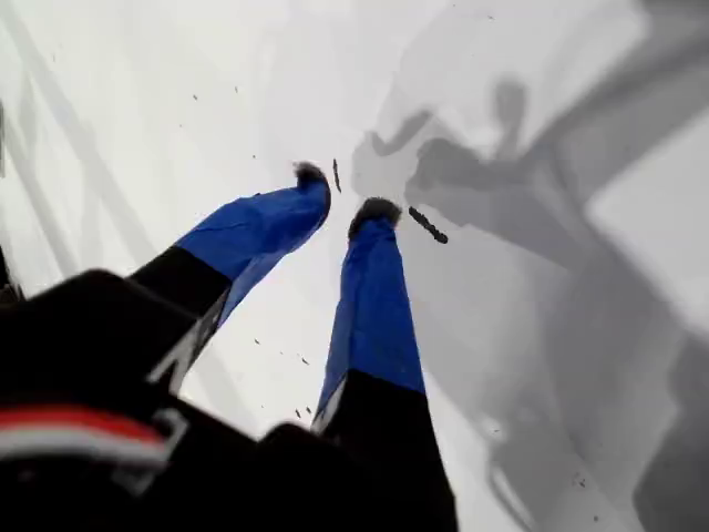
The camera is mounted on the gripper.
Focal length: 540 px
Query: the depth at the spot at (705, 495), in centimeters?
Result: 13.6 centimeters
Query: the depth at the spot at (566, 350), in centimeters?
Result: 15.5 centimeters
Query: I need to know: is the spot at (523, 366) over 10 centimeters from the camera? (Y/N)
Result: Y
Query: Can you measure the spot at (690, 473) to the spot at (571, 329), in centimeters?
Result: 4.5 centimeters
